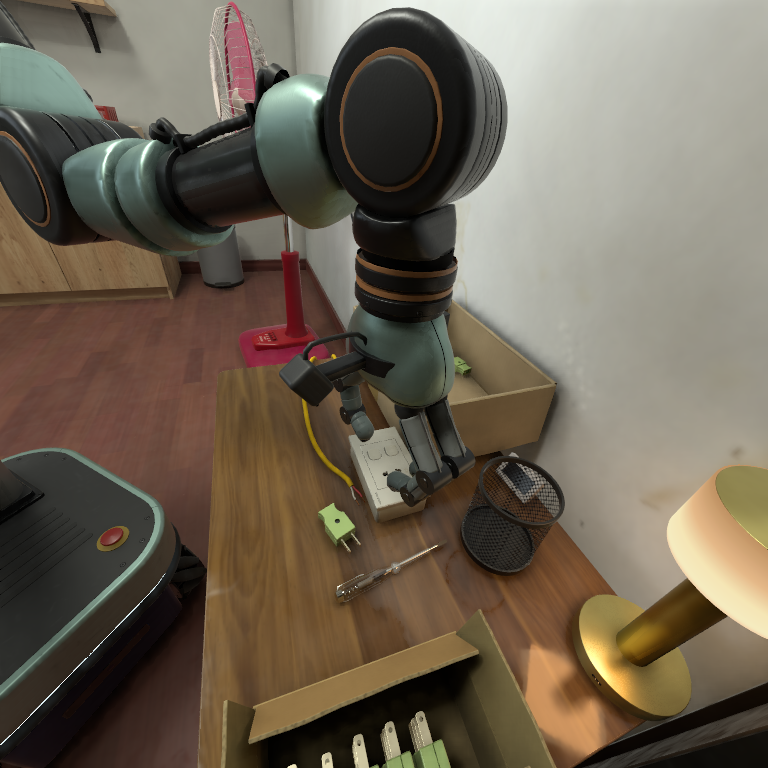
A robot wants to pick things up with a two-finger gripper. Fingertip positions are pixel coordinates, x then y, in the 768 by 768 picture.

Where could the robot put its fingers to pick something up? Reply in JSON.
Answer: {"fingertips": [[321, 543], [356, 519]]}

